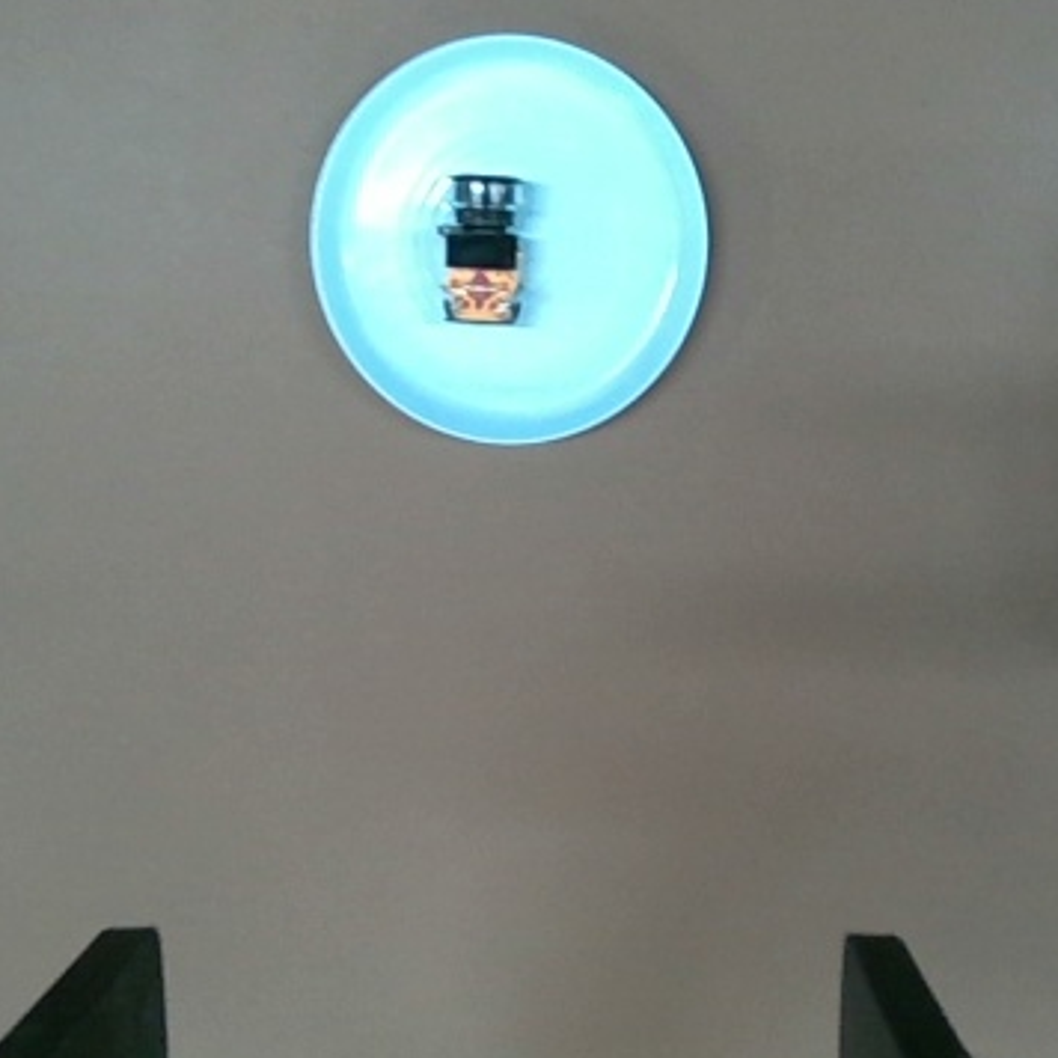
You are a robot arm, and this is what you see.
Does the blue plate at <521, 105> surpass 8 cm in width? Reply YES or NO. YES
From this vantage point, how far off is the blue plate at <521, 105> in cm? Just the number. 53.3
